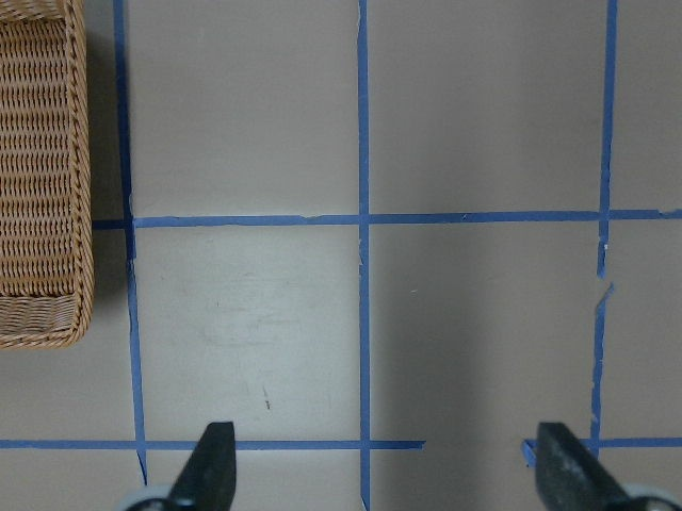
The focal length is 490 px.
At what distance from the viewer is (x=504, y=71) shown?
47.7cm

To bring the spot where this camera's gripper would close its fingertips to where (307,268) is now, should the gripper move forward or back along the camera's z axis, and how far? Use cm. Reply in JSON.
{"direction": "forward", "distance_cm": 34.0}

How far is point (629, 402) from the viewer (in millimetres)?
509

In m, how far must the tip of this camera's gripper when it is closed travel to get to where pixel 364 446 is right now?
0.385

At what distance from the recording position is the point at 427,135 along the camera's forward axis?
0.484 meters

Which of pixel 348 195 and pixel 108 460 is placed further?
pixel 108 460

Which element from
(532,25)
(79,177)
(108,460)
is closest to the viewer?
(79,177)

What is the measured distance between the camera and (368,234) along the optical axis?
0.495 metres

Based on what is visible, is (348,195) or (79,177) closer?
(79,177)

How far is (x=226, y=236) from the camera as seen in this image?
1.635 feet

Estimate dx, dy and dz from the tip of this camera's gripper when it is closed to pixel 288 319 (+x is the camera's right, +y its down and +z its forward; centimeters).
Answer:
(-6.9, 0.6, 34.5)

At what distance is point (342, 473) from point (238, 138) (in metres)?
0.362

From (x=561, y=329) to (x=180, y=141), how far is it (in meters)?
0.426

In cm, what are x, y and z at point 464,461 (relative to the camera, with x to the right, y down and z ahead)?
(12.6, 21.4, 51.8)

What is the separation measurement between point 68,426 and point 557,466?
0.538 m

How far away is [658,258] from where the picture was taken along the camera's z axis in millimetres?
493

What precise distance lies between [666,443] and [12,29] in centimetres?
78.0

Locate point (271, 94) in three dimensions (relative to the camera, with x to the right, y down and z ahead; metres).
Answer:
(-0.071, -0.160, 0.483)

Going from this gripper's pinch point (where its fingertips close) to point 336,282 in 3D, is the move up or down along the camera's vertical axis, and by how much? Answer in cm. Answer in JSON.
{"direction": "up", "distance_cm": 3.2}

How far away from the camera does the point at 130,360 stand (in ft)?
1.683

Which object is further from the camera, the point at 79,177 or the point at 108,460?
the point at 108,460

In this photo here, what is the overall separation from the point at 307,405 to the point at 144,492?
0.655 ft

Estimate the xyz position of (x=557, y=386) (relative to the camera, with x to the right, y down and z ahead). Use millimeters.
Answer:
(220, 133, 508)

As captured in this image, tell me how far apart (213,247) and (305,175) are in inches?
4.65

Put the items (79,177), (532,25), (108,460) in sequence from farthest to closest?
1. (108,460)
2. (532,25)
3. (79,177)

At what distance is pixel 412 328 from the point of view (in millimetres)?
504

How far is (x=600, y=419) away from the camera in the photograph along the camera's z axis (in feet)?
1.677
